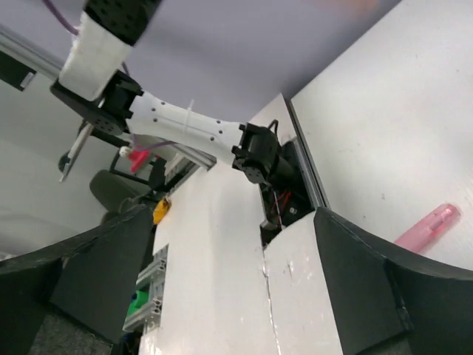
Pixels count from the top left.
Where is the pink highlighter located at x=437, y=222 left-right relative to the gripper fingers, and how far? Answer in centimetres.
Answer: From here, 24.2 cm to the right.
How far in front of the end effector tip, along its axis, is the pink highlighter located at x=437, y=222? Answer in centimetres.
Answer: The pink highlighter located at x=437, y=222: 10.1 cm.
